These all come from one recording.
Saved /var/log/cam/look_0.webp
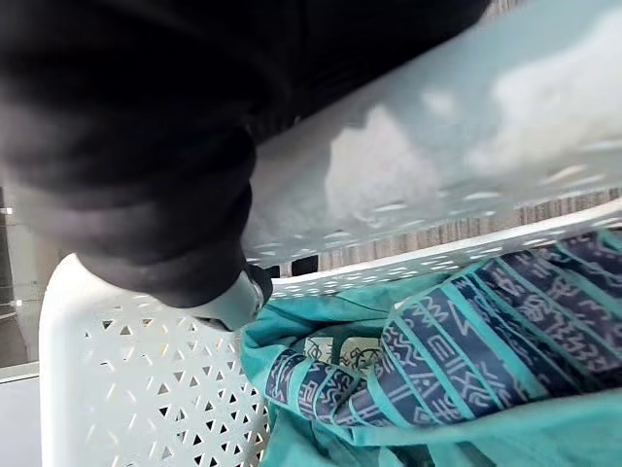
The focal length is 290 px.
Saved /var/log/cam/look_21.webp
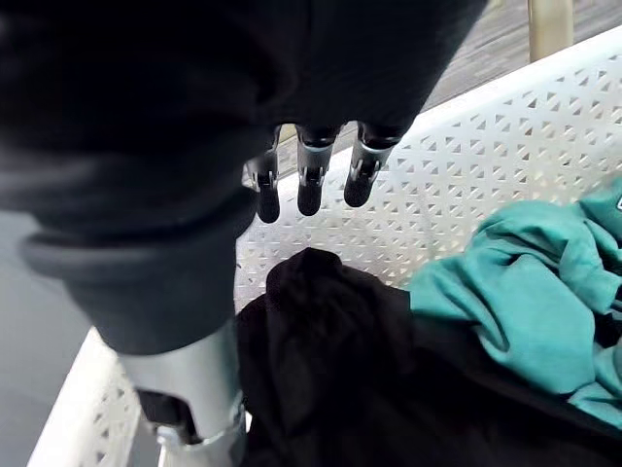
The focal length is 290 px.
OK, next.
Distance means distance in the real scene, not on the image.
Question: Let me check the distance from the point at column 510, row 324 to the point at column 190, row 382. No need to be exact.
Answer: 0.15 m

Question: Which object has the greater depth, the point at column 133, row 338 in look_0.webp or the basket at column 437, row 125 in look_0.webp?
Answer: the point at column 133, row 338 in look_0.webp

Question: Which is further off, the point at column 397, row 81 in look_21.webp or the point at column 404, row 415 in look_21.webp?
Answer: the point at column 404, row 415 in look_21.webp

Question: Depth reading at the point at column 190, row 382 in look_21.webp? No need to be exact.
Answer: 0.07 m

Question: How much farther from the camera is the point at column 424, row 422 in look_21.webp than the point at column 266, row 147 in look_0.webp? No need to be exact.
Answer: 0.07 m

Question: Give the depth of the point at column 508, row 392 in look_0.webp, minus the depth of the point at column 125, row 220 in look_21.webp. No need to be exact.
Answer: 0.06 m

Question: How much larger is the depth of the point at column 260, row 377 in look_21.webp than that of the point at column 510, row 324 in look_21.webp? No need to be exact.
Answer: 0.03 m

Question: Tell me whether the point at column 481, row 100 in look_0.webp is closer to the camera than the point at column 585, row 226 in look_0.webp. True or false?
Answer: true

